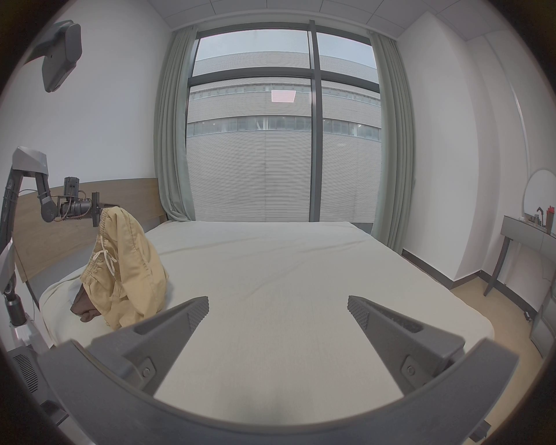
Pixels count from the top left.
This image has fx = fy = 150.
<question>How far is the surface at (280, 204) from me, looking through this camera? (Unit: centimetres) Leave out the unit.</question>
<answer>158.5</answer>
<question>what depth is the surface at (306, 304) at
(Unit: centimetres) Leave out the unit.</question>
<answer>46.4</answer>
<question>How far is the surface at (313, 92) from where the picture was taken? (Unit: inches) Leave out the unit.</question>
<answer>48.2</answer>
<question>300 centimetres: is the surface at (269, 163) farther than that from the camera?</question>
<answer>No</answer>
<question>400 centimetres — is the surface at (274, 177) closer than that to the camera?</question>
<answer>Yes</answer>
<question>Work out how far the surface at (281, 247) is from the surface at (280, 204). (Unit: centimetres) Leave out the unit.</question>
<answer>76.8</answer>
